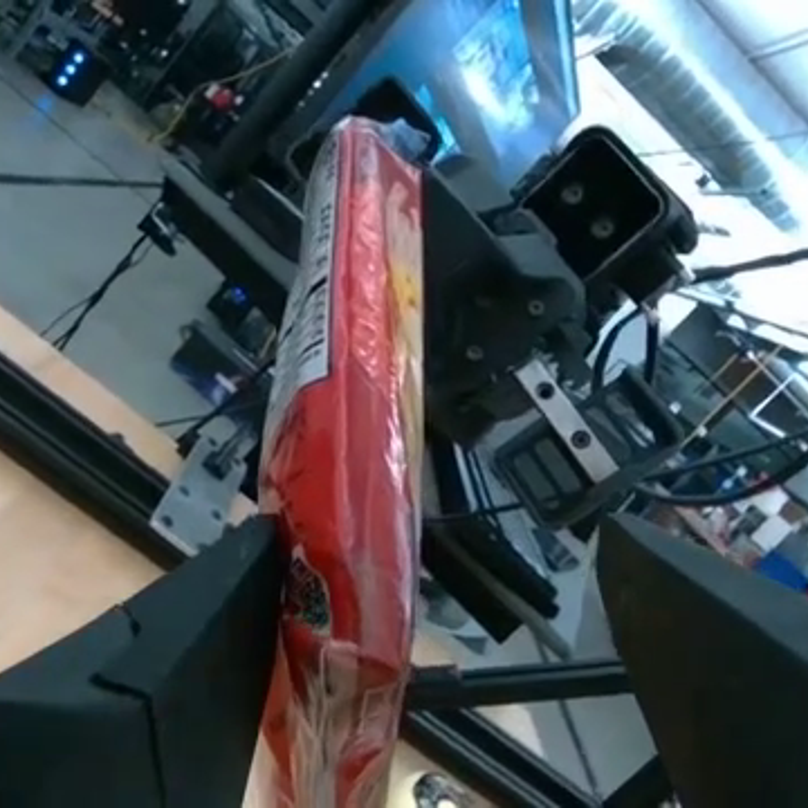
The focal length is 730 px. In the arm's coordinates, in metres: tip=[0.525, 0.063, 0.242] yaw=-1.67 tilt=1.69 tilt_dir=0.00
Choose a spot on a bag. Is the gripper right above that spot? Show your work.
Bag: pixel (349, 427)
Where the gripper would land: below the picture
Offset right in the picture ≈ -0.021 m
Offset up in the picture ≈ -0.001 m
Picture right, in the arm's axes = (cos(yaw), sin(yaw)) = (cos(-1.67), sin(-1.67)) = (-0.099, -0.995)
Picture up, in the arm's axes = (-sin(yaw), cos(yaw)) = (0.995, -0.099)
Move = offset right × picture right + offset up × picture up = -0.021 × (-0.099, -0.995) + (-0.001) × (0.995, -0.099) = (0.001, 0.021) m
Target = tip + move = (0.525, 0.063) + (0.001, 0.021) = (0.526, 0.084) m
Length of the move = √(0.001² + 0.021²) = 0.021 m
Lined up (within 0.02 m)? 0.021 ≥ 0.02, so no
